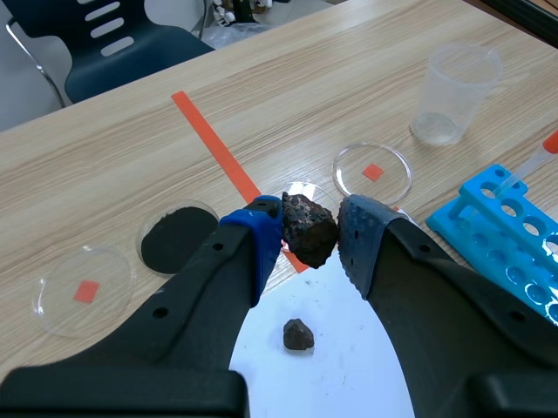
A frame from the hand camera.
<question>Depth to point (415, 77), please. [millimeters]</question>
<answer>501 mm.</answer>
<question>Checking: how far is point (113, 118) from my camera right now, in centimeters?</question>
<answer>46.7 cm.</answer>
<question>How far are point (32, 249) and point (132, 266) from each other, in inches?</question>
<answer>4.5 in.</answer>
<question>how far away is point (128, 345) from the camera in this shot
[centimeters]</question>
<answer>6.8 cm.</answer>
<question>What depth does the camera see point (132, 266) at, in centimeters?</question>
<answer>34.7 cm.</answer>
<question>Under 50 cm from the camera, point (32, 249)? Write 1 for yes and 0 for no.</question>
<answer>1</answer>
